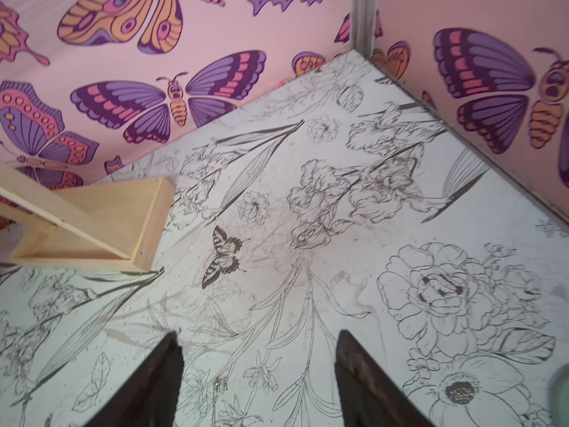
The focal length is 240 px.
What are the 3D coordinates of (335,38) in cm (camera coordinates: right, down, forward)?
(10.3, -34.3, 51.5)

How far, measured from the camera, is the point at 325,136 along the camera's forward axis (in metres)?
0.414

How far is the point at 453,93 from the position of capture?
39.4cm

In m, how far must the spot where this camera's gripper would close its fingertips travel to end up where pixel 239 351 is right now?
0.218

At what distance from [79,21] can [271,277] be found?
1.557 ft

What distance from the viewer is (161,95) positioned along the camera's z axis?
0.460 meters

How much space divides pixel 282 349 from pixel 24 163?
0.624m

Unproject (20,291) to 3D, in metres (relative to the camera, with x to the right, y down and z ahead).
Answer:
(-0.499, 0.139, 0.395)

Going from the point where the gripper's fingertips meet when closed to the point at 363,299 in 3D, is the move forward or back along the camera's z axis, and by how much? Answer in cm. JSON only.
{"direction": "forward", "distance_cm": 19.0}

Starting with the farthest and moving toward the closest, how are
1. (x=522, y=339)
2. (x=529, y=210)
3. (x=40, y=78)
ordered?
(x=40, y=78)
(x=529, y=210)
(x=522, y=339)

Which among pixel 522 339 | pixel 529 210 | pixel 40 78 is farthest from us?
pixel 40 78

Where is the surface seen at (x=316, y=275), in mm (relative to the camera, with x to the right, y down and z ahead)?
(38, 72, 307)

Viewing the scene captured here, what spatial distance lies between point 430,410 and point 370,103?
38.8 centimetres

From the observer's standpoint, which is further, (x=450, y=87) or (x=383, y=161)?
(x=450, y=87)

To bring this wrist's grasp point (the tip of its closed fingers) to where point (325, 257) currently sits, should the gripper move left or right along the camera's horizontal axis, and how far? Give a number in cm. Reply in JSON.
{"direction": "right", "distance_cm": 6.2}

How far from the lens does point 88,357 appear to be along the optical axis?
313mm

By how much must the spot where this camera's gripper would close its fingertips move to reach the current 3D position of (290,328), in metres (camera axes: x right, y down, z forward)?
(0.016, 0.076, 0.189)

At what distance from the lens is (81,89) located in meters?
0.398

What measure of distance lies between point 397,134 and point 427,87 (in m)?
0.129

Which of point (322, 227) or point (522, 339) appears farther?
point (322, 227)

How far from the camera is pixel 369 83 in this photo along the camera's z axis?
0.449 metres

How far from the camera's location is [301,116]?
449 millimetres

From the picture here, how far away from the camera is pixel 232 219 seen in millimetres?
374

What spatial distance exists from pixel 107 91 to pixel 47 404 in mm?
479

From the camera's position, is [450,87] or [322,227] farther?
[450,87]

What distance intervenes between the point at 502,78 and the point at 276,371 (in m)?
0.418

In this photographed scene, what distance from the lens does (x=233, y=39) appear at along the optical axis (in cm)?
44.2
